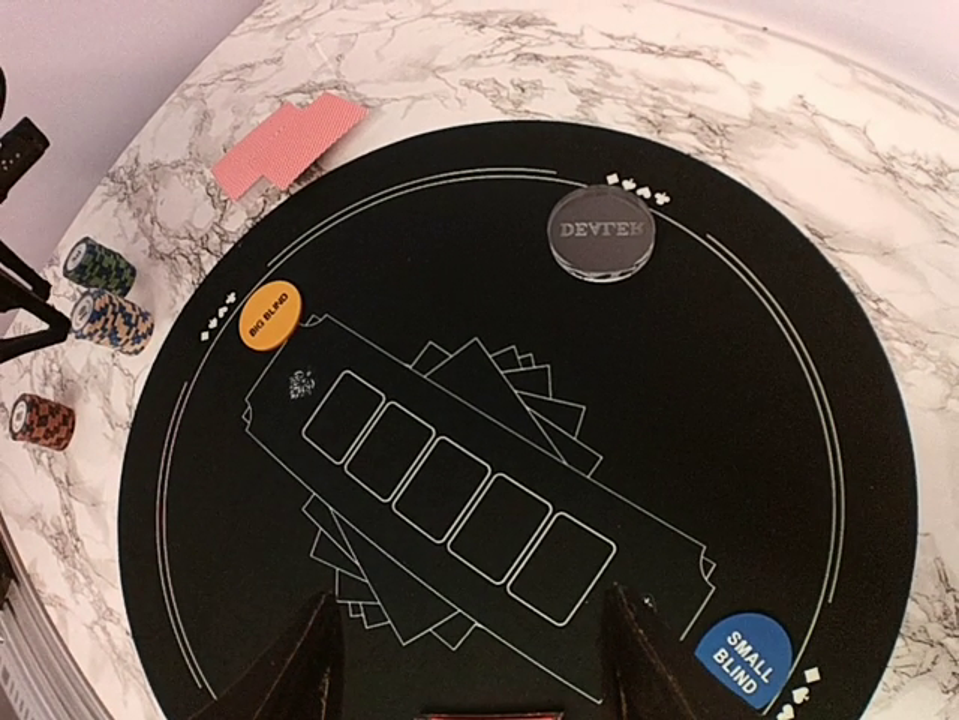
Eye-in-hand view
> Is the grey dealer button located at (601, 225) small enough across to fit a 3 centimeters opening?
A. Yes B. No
B. No
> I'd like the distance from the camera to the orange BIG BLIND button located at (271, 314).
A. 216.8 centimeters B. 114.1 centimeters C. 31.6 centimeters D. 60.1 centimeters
C. 31.6 centimeters
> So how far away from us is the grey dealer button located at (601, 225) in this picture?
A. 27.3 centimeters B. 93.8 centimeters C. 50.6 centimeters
A. 27.3 centimeters
